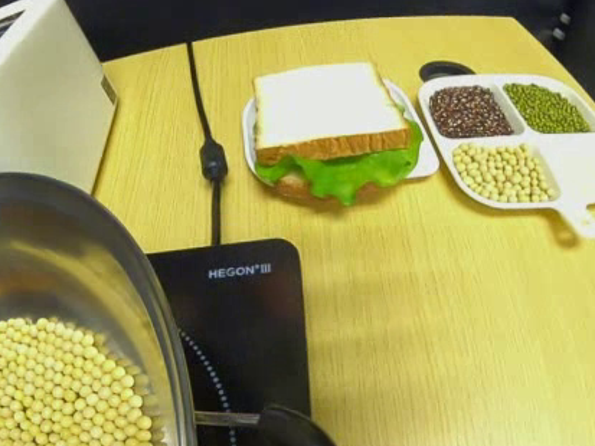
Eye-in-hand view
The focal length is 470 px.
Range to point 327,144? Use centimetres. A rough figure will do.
31 centimetres
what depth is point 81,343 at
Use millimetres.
200 millimetres
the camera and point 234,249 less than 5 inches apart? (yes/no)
no
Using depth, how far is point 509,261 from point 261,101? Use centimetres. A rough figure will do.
23 centimetres
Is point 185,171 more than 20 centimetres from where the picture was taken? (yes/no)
yes
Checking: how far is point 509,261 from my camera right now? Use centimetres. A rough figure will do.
29 centimetres
